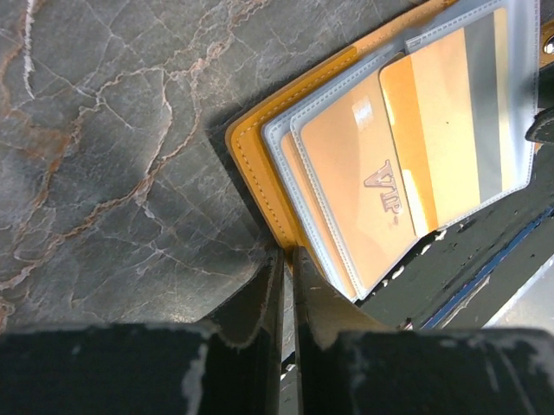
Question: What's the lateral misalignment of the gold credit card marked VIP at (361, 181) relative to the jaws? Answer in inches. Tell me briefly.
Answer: It comes to 1.1in right.

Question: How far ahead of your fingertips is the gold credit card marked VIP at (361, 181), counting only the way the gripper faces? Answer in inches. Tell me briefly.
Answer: 0.7in along the approach axis.

